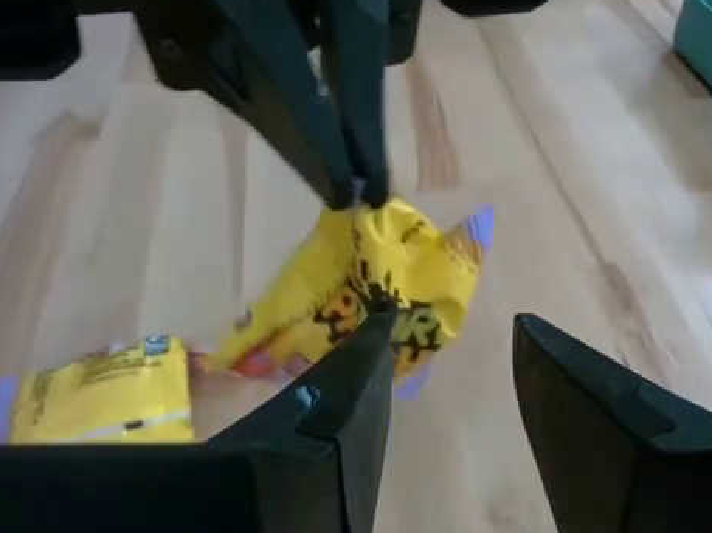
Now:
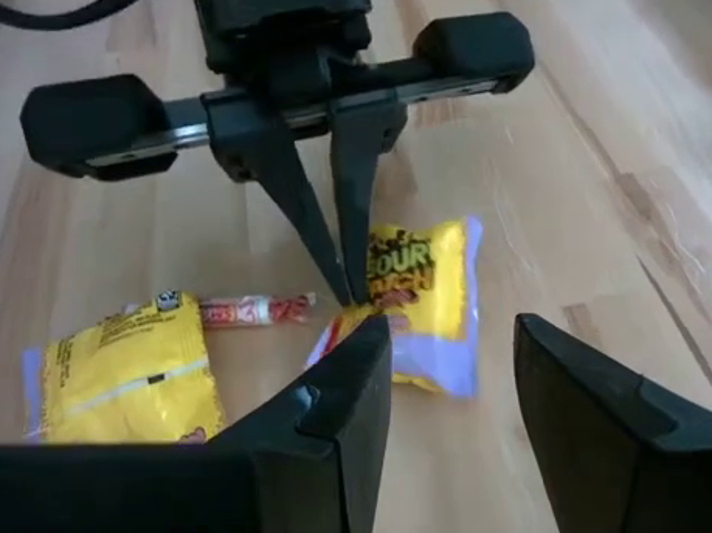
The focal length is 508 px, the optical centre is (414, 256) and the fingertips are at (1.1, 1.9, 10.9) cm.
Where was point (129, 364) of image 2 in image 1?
[108, 408]
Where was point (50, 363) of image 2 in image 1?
[24, 396]
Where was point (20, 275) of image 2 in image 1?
[4, 298]
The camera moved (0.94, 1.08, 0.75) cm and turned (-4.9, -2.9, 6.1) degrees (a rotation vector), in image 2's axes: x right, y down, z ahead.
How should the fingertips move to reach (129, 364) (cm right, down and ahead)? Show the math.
In image 1: (108, 408)
Lens distortion: small
Corrected for the turn = (108, 408) rotated by (4.9, 2.9, -6.1) degrees = (163, 387)
Parallax in x = 163 - 129 = 34 px
Pixels from centre = 163 - 414 = -251 px
Depth = (focal length * move right - pixels from centre * move ahead) / parallax = (508 * 0.94 - (-251) * 0.75) / 34 = (477.52 - (-188.25)) / 34 = 665.77 / 34 = 19.6 cm
Right of the camera = (x - centre x) * depth / focal length = (129 - 414) * 19.6 / 508 = -11.0 cm
Down from the camera = (y - centre y) * depth / focal length = (364 - 256) * 19.6 / 508 = 4.2 cm
Offset = (right, down, depth) - fingertips = (-11.0, 4.2, 19.6) - (1.1, 1.9, 10.9) = (-12.1, 2.3, 8.7) cm
Between the fingers? no
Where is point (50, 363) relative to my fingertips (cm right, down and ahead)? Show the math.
In image 1: (24, 396)
Lens distortion: small
Corrected for the turn = (24, 396) rotated by (4.9, 2.9, -6.1) degrees = (85, 383)
Parallax in x = 85 - 50 = 35 px
Pixels from centre = 85 - 414 = -329 px
Depth = (focal length * move right - pixels from centre * move ahead) / parallax = (508 * 0.94 - (-329) * 0.75) / 35 = (477.52 - (-246.75)) / 35 = 724.27 / 35 = 20.7 cm
Right of the camera ≈ -15.0 cm
Down from the camera ≈ 4.4 cm
Offset = (right, down, depth) - fingertips = (-15.0, 4.4, 20.7) - (1.1, 1.9, 10.9) = (-16.1, 2.5, 9.8) cm
Between the fingers? no
